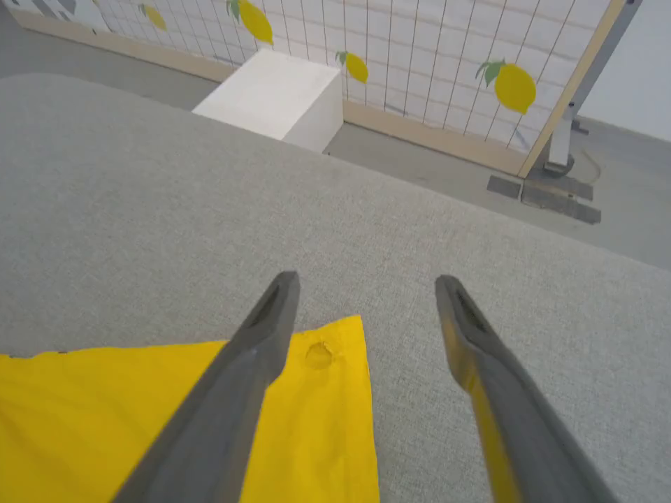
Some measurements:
Camera-wise, the spot at pixel x=564, y=394 or the spot at pixel x=495, y=156, which is closer?

spot at pixel x=564, y=394

Camera-wise, the spot at pixel x=421, y=228 or the spot at pixel x=138, y=377, which is closer?

spot at pixel x=138, y=377

Camera-wise, the spot at pixel x=635, y=341 or the spot at pixel x=195, y=25, which is closer?

spot at pixel x=635, y=341

Report the depth value at the spot at pixel x=654, y=108. Measure in inches. Leave out the unit.

27.7

